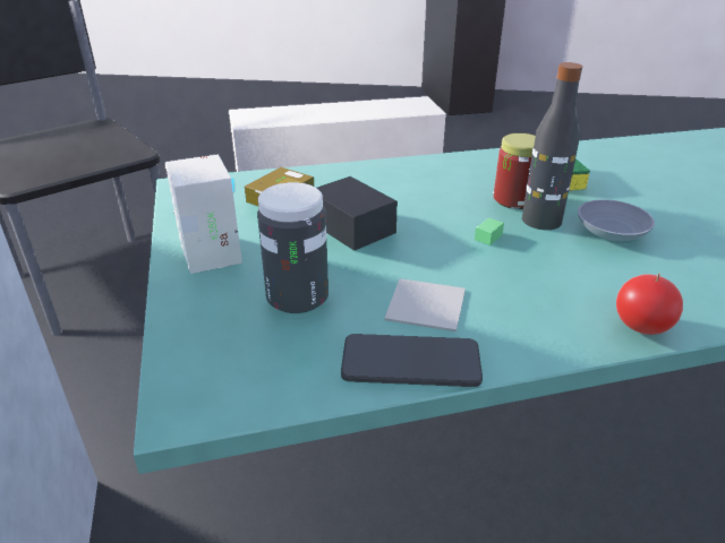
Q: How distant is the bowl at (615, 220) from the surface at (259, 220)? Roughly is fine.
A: 548 mm
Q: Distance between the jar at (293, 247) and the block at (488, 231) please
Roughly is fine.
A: 309 mm
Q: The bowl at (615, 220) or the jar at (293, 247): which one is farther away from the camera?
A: The bowl
